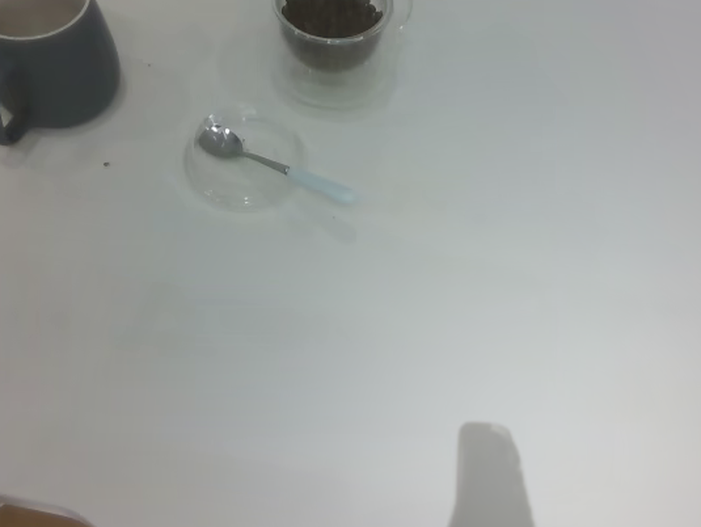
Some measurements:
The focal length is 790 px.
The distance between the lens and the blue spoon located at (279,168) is 56.9cm.
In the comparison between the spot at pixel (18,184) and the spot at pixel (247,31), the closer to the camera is the spot at pixel (18,184).
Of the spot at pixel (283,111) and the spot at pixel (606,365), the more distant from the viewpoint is the spot at pixel (283,111).
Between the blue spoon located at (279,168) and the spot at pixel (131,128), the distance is 11.8cm.
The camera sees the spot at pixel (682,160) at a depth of 60.7cm.
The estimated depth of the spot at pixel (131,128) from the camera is 59.3cm.
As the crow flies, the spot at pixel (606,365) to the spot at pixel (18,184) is 41.5cm.
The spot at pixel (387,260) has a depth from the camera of 54.5cm.
